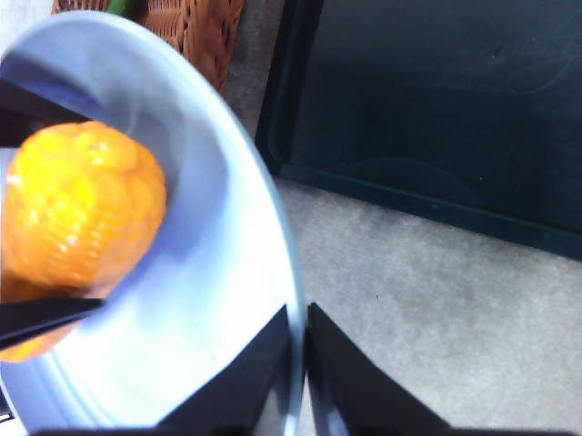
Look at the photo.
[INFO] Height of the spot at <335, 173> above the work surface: 0.00 m.
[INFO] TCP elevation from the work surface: 0.11 m.
